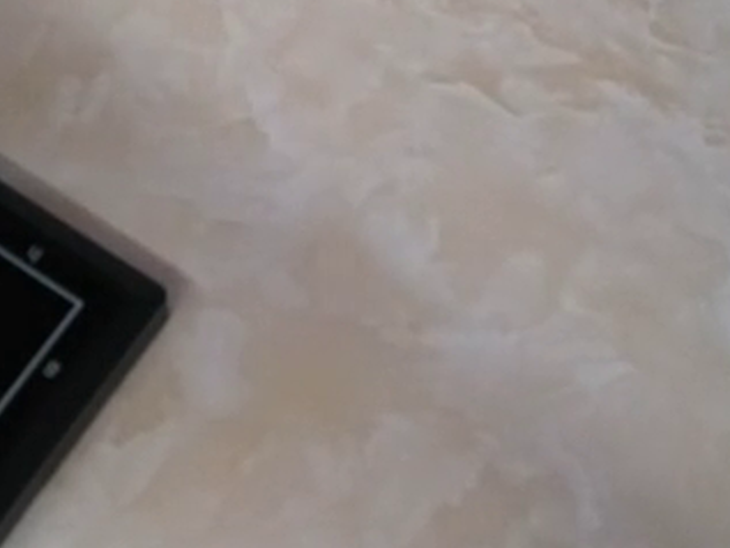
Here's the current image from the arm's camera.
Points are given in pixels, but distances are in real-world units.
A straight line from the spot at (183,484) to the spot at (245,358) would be 0.034 metres long.
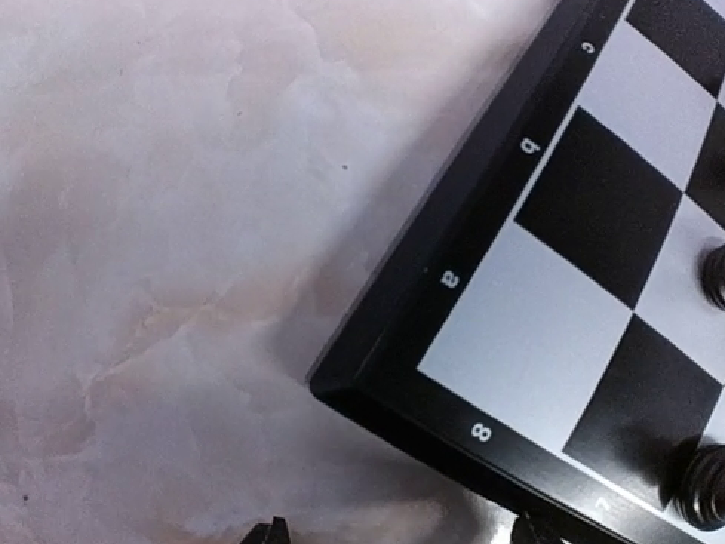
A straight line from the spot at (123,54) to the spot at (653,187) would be 0.127 metres long.
